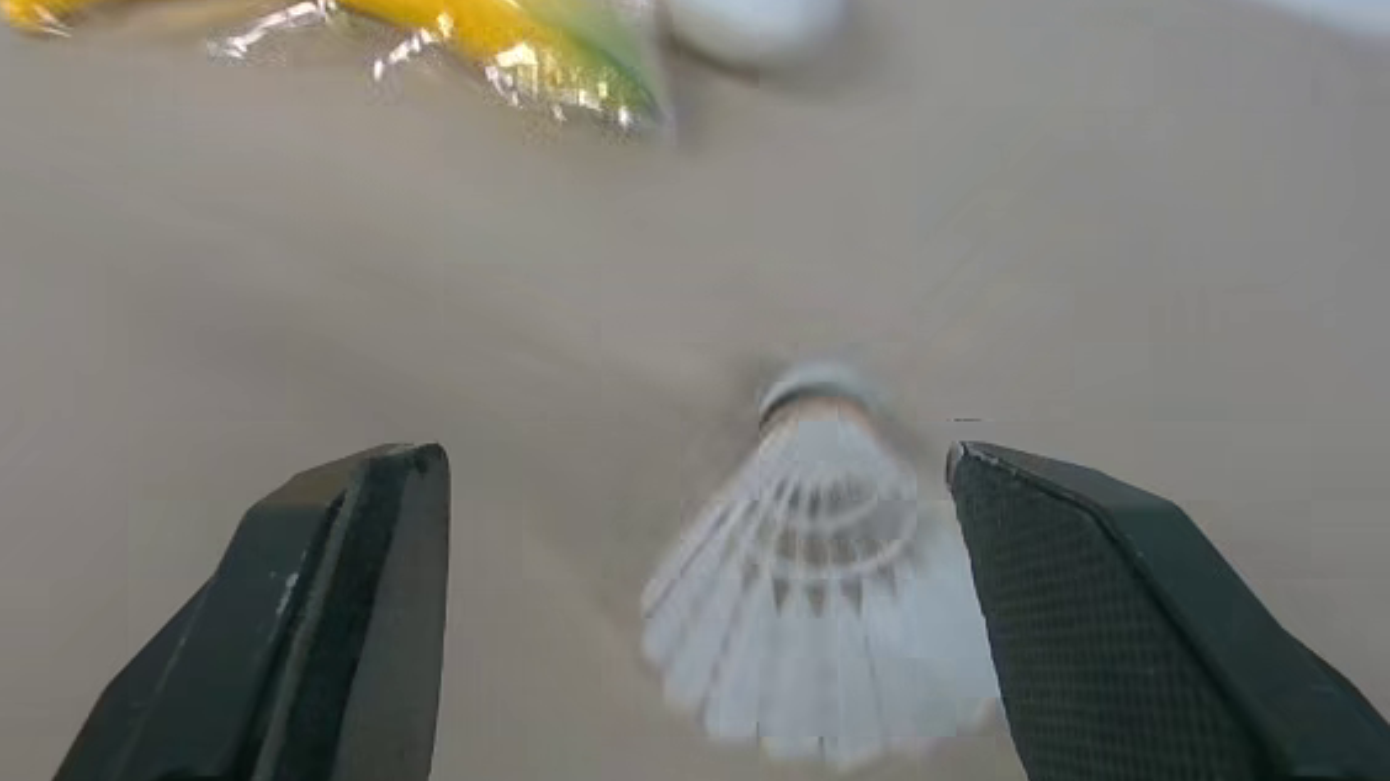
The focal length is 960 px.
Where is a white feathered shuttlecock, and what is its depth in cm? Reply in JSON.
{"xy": [812, 609], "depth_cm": 18.3}
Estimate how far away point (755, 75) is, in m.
0.32
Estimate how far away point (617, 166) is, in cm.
27.5
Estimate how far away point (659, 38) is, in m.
0.32
